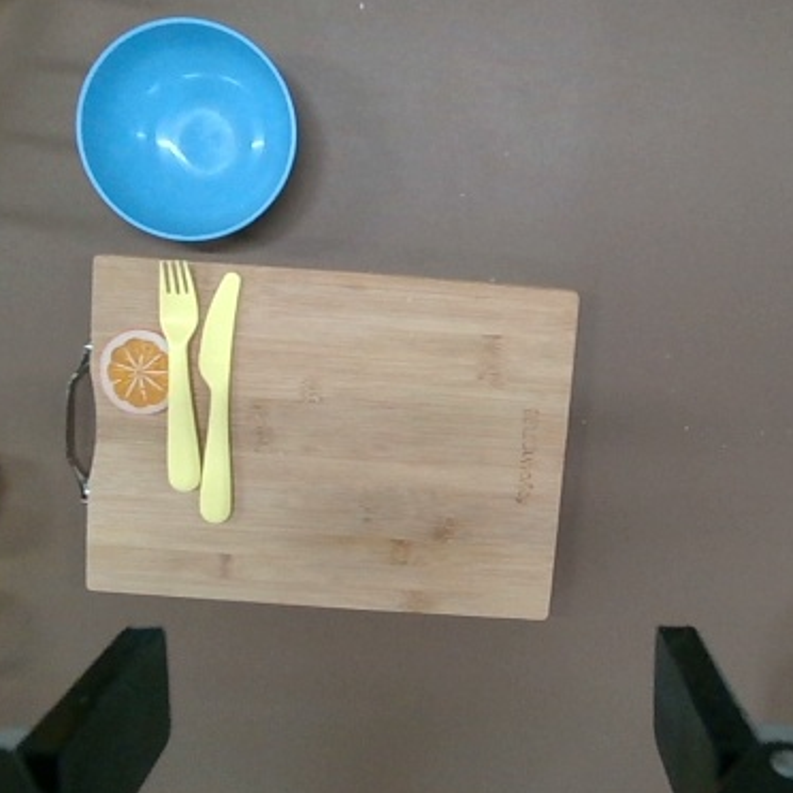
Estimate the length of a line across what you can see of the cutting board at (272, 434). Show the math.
Real size ≈ 32.3 cm
Edge pixels: (96, 421), (564, 458)
Size in pixels = √((564 - 96)² + (458 - 421)²) = 469 px
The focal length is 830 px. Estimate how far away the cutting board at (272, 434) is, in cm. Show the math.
Distance = focal length · real size / size in pixels = 830 · 32.3 / 469 = 57.2 cm
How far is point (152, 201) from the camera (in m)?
0.530
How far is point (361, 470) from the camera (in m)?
0.574
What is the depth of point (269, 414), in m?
0.568
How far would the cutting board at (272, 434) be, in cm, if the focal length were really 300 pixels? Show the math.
Distance = focal length · real size / size in pixels = 300 · 32.3 / 469 = 20.7 cm
